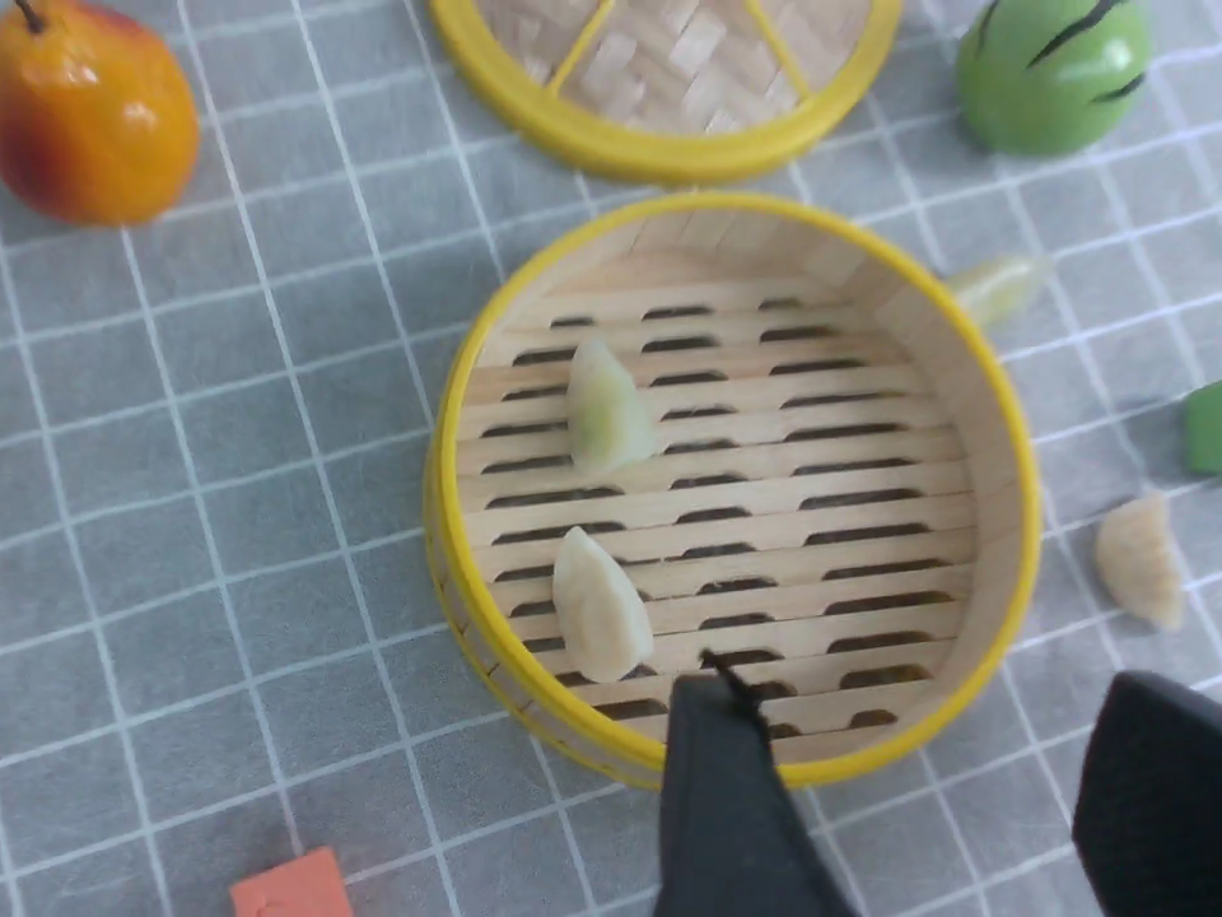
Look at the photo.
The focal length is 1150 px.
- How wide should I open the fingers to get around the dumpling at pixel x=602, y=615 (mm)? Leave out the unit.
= 30
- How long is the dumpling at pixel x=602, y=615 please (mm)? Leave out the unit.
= 55
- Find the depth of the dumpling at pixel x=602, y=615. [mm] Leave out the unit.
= 415
